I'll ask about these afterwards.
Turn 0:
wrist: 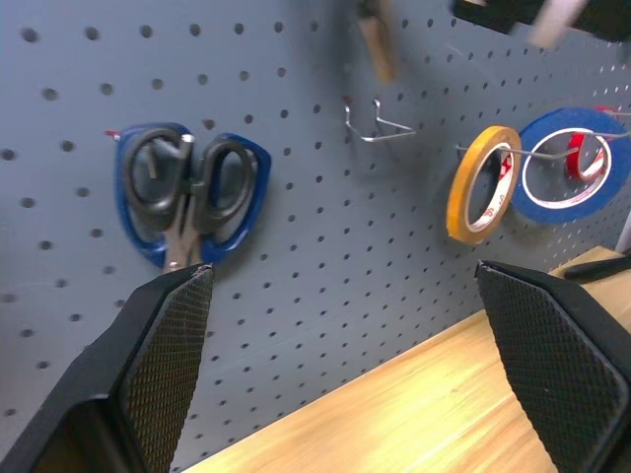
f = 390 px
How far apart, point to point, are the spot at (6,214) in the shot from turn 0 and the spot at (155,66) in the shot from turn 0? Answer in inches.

Around 4.1 inches

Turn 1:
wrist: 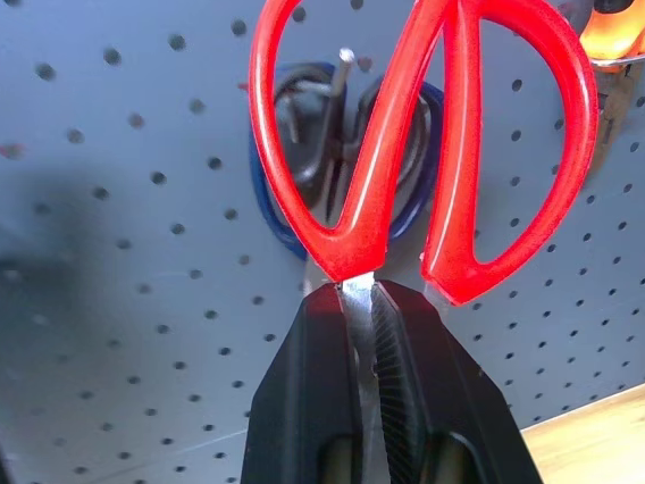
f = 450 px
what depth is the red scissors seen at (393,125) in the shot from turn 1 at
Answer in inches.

Around 3.5 inches

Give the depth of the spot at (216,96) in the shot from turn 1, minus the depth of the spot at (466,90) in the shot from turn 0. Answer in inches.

-5.4 inches

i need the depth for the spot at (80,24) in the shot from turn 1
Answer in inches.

Around 6.3 inches

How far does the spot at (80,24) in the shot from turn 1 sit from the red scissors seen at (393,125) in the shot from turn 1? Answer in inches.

Around 5.3 inches

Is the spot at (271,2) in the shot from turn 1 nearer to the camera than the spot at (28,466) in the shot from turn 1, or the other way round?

The spot at (271,2) in the shot from turn 1

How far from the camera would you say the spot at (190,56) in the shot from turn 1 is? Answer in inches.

Around 6.7 inches

